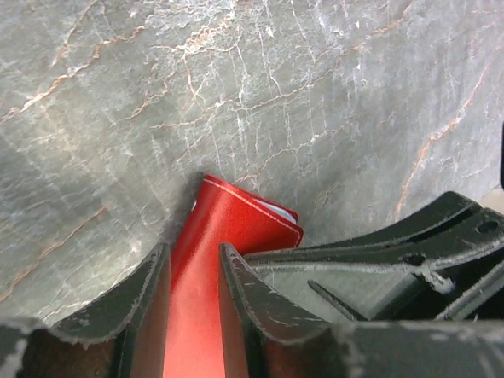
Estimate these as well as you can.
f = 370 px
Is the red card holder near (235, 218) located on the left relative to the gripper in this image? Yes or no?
no
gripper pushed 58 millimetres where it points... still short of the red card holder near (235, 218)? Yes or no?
no
